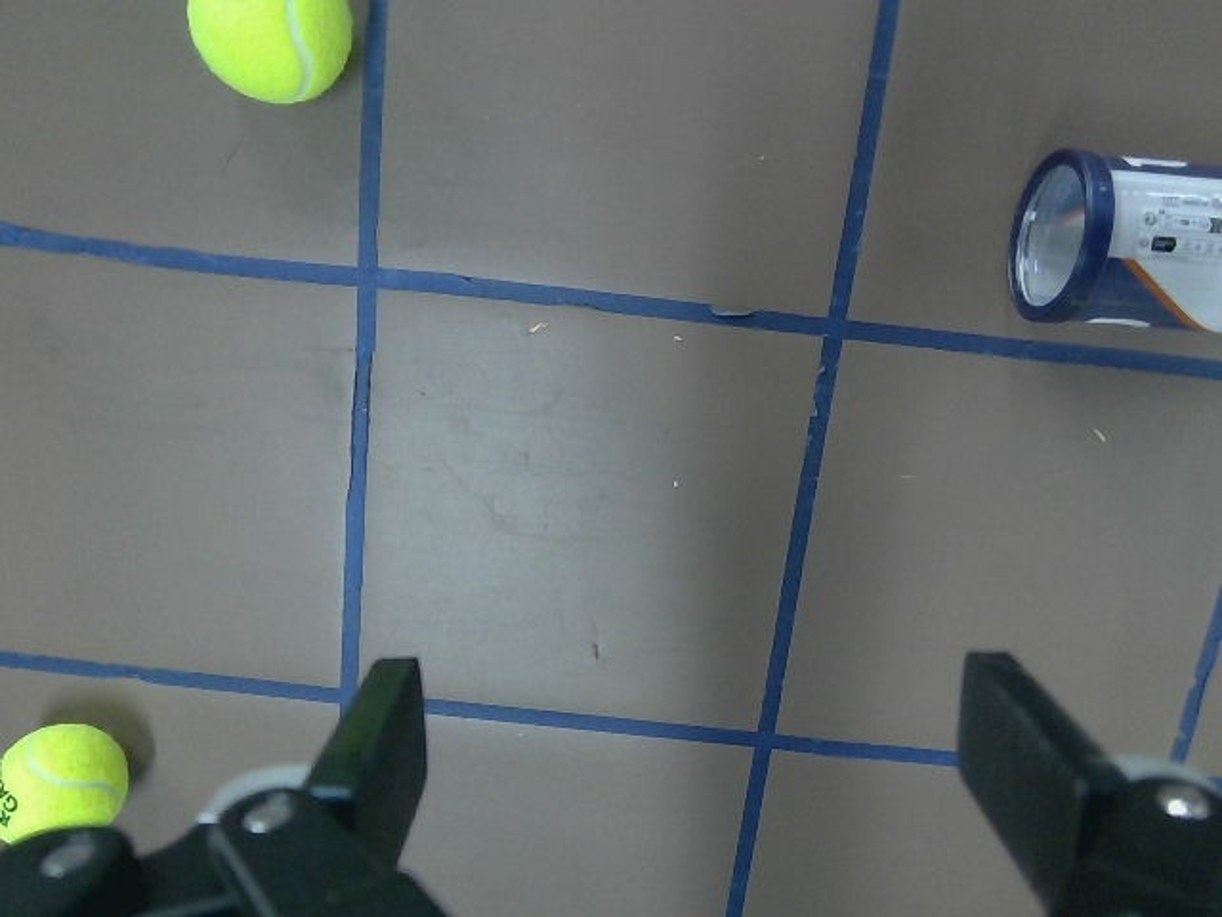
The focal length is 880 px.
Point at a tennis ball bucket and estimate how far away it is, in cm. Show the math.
Position in the image: (1117, 234)
Opposite edges: (1113, 323), (1123, 157)
Apparent span = √((1123 − 1113)² + (323 − 157)²) = 166 px
Actual span ≈ 7.3 cm
Depth = focal length × actual span / apparent span = 880 × 7.3 / 166 = 38.7 cm
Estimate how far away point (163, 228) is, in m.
0.451
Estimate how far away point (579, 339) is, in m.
0.460
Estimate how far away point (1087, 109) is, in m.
0.438
